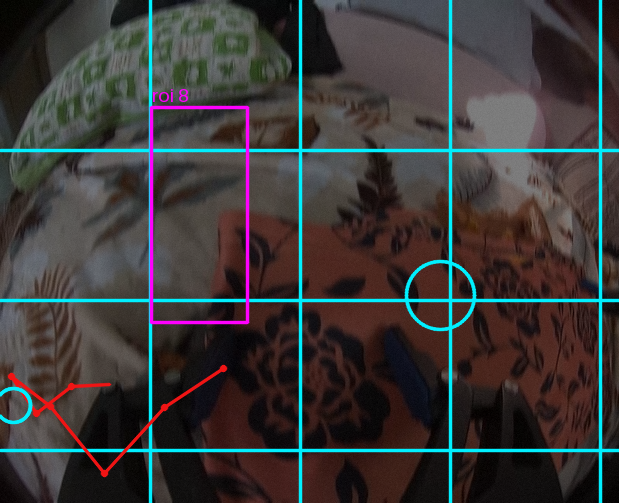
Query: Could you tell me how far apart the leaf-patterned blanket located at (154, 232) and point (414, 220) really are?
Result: about 20.4 centimeters
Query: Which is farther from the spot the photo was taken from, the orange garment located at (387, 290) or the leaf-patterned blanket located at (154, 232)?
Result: the leaf-patterned blanket
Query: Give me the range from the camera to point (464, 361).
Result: about 10.7 centimeters
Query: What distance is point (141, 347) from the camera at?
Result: about 10.8 centimeters
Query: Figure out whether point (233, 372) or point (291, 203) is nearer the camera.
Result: point (233, 372)
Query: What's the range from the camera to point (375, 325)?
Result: about 11.8 centimeters
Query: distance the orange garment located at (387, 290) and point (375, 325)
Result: about 2.4 centimeters
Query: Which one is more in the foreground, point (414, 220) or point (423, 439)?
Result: point (423, 439)
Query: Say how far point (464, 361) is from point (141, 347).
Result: about 18.8 centimeters
